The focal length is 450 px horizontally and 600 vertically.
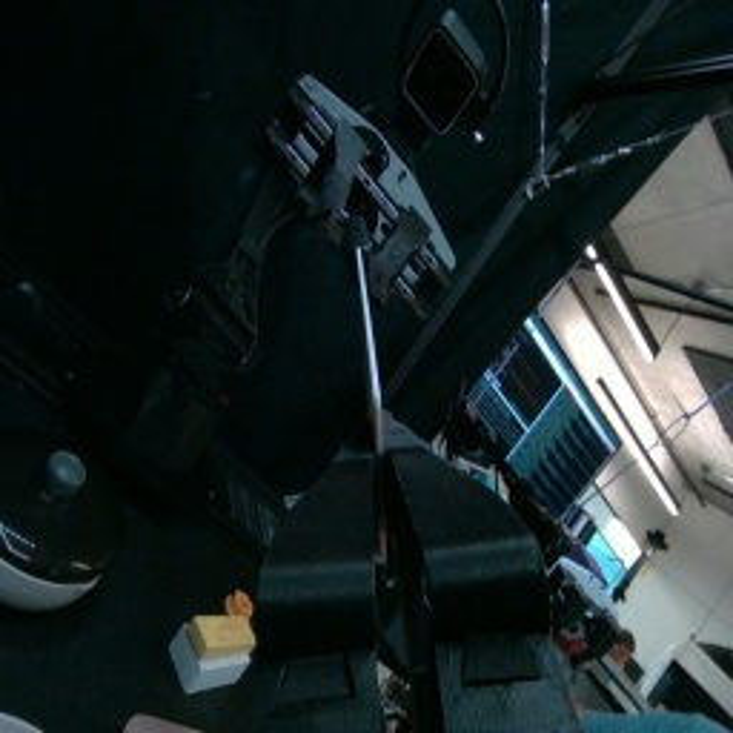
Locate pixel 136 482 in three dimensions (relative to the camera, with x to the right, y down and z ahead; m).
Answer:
(-0.250, 0.091, 0.481)

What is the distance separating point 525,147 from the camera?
0.837 metres

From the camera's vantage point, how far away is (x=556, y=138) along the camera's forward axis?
845 mm

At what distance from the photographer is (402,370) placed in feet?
3.031

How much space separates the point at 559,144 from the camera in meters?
0.844

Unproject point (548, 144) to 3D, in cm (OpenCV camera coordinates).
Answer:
(34.1, -32.1, 84.5)

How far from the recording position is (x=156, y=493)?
0.491 meters

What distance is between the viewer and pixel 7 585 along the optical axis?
0.954ft

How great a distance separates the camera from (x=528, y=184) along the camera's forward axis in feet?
2.787

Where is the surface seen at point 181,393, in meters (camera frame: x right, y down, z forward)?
(-0.210, 0.020, 0.504)

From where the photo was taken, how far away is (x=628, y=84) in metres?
0.785

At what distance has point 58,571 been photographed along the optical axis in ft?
1.014
